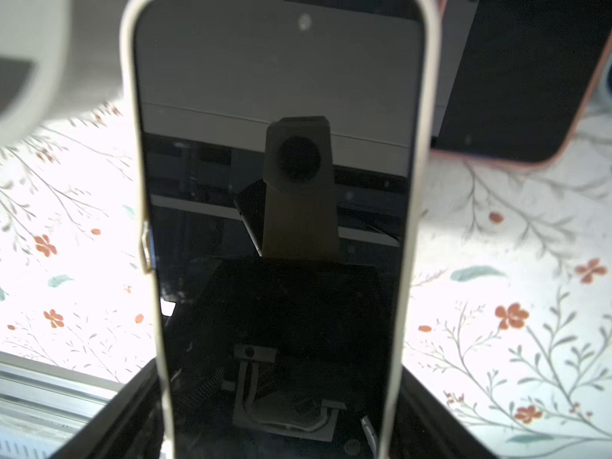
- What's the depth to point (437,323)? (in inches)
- The camera sees point (437,323) at a depth of 7.2 inches.
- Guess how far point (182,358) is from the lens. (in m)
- Along the camera's viewing axis, point (182,358) is 0.079 meters out.
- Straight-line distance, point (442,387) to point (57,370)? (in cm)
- In the real scene, point (442,387) and point (57,370) are separated by 32.8 centimeters, point to point.
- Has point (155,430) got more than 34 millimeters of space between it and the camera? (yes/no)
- yes
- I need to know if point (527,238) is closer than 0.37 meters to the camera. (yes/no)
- yes
